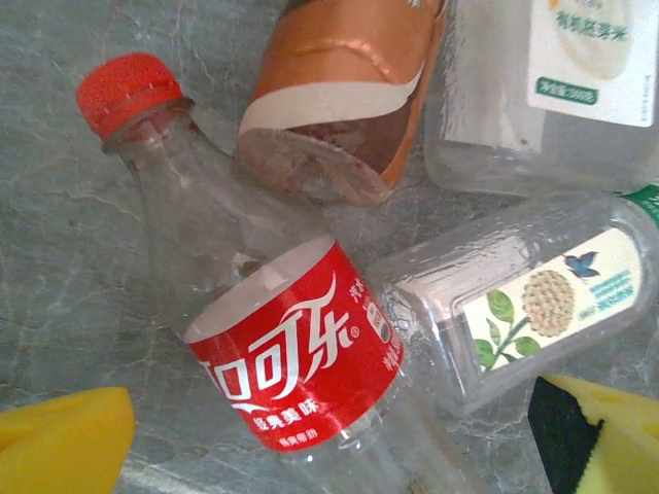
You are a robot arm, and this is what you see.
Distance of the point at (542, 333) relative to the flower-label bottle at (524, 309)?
1.2 cm
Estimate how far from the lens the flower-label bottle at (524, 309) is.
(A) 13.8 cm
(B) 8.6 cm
A
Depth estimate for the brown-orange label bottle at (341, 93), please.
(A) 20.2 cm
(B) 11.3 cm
B
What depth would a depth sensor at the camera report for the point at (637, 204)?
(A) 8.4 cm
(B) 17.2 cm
B
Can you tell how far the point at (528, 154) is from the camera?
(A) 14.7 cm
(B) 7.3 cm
A
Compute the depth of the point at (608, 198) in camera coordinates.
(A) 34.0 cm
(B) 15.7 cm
B
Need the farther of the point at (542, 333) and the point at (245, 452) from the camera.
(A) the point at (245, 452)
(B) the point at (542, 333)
A
